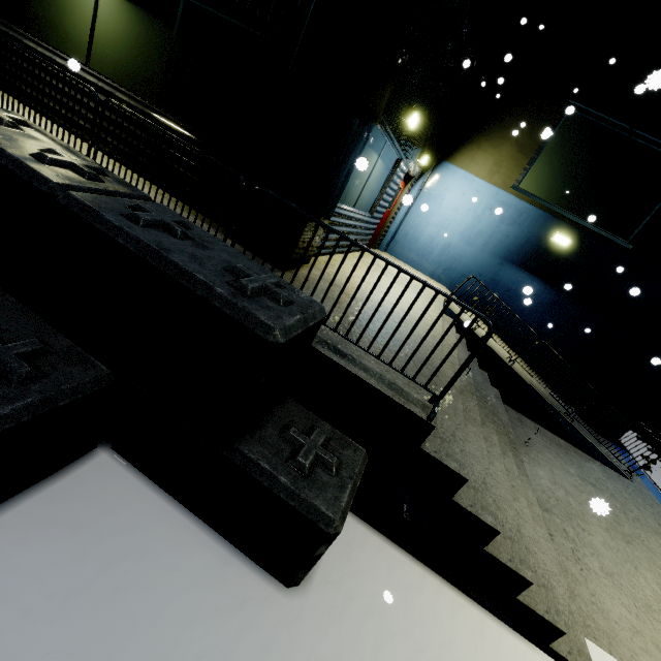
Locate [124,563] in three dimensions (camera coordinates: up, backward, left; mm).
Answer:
(-1575, -2234, 1393)

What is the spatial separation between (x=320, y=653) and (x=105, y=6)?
8.18 meters

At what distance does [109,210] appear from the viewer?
7.98 ft

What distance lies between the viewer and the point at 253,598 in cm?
240

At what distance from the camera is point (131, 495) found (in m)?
2.60

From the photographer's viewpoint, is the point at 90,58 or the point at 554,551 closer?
the point at 554,551

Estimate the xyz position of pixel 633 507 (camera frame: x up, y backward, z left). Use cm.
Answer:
(-384, -717, -658)

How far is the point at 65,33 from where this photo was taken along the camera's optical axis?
522 centimetres

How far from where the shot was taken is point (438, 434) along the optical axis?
335cm

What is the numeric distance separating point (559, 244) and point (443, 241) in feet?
11.6

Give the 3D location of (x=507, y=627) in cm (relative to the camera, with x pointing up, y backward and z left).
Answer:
(-283, -315, -169)

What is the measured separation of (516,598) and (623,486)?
286 inches

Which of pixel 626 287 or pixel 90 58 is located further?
pixel 626 287

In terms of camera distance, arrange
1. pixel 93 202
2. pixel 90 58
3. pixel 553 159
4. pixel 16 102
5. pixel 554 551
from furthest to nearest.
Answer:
pixel 553 159 → pixel 16 102 → pixel 90 58 → pixel 554 551 → pixel 93 202

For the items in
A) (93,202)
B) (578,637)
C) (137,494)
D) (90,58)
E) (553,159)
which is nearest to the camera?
(93,202)

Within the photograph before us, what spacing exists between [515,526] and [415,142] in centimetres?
810

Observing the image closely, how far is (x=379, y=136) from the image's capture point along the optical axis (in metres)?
6.08

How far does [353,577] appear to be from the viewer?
113 inches

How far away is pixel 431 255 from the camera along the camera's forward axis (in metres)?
11.9

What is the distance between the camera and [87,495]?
2467mm

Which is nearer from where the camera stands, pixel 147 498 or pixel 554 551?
pixel 147 498

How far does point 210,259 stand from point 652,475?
13.7m

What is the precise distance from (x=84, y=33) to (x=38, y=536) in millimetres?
6906
